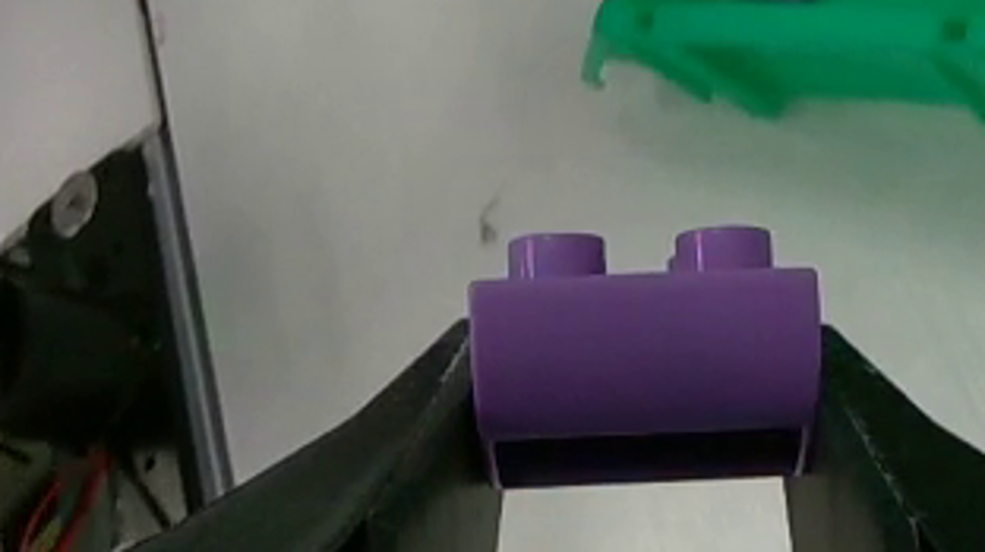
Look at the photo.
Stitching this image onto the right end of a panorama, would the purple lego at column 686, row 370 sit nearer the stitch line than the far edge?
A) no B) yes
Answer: A
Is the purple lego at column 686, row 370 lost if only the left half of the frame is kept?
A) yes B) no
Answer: A
